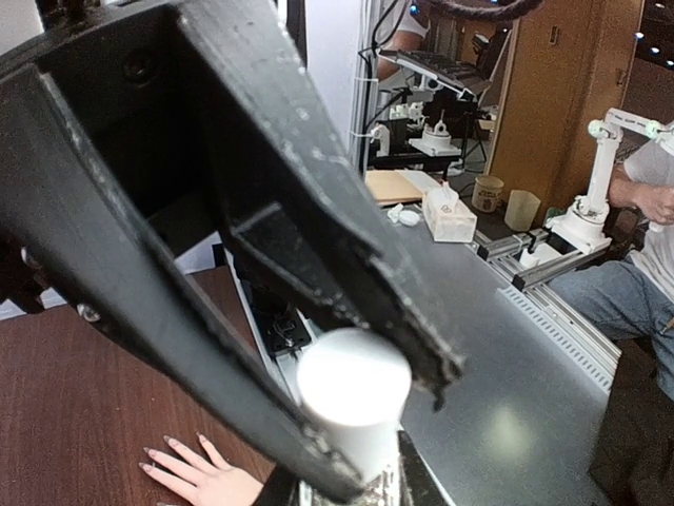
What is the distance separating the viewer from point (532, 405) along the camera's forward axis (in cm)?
44.3

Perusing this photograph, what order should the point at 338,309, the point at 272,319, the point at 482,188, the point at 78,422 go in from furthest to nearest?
1. the point at 482,188
2. the point at 272,319
3. the point at 78,422
4. the point at 338,309

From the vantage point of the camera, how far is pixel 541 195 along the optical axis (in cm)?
232.7

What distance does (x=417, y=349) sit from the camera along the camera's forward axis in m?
0.048

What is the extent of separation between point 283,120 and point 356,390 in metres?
0.038

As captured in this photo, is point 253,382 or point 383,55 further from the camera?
point 383,55

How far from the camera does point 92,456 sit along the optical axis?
1.074ft

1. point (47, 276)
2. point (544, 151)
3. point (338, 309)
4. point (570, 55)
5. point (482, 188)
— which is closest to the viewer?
point (47, 276)

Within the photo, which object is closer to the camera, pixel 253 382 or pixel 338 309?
pixel 253 382

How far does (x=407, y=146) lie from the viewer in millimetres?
1295

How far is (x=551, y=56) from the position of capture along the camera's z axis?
6.447 feet

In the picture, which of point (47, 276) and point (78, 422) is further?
point (78, 422)

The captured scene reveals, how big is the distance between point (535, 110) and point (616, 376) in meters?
2.410

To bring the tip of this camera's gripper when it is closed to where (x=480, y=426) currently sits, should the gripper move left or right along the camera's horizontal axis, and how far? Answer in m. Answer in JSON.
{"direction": "right", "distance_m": 0.179}

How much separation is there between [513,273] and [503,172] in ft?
7.595

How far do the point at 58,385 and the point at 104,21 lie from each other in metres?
0.584

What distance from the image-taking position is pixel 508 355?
0.522m

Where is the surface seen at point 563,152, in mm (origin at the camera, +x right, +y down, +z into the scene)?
(1524, -782, 2084)

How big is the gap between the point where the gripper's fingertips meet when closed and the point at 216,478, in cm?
32.4

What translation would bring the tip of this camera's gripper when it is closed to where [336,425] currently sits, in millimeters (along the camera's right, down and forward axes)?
(-2, -32, -51)

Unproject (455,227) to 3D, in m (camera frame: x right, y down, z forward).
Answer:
(0.241, -0.082, 0.758)

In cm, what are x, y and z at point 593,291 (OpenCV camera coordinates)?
(57.5, 6.4, 68.7)

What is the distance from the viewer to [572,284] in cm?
69.2

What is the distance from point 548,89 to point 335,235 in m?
2.805

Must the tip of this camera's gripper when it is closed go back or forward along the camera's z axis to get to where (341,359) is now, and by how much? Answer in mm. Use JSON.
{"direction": "back", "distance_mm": 45}

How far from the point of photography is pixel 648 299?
0.683m

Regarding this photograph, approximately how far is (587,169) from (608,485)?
2501 millimetres
